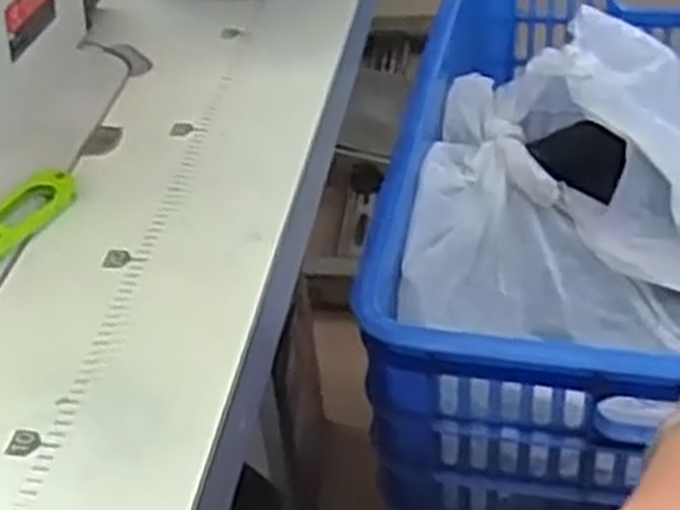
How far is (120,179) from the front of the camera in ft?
1.612

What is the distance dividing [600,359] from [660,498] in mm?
368

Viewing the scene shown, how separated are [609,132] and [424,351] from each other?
0.288 meters

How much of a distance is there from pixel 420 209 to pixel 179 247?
0.347m

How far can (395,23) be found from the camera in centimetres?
200.5

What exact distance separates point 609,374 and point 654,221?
0.745ft

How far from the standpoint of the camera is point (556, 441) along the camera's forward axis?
66.2 centimetres

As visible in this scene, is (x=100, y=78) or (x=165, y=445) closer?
(x=165, y=445)

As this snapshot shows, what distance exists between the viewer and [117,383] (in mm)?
385

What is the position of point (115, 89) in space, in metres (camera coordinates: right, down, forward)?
(-0.123, -0.091, 0.556)

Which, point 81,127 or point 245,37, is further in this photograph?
point 245,37

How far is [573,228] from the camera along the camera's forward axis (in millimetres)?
825

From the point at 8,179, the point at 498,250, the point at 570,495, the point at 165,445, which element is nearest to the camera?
the point at 165,445

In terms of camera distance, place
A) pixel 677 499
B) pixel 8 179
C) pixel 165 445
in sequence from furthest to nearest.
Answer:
pixel 8 179
pixel 165 445
pixel 677 499

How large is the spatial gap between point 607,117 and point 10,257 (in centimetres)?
52.0

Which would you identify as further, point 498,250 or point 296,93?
point 498,250

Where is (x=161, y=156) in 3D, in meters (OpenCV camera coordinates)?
(-0.088, -0.049, 0.504)

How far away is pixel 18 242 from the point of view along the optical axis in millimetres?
445

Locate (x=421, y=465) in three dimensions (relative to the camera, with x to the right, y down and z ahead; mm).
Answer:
(56, 143, 713)

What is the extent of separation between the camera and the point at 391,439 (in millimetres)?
703

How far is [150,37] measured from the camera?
0.590 m

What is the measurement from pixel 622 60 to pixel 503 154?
0.123 meters

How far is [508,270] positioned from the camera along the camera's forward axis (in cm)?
79.2
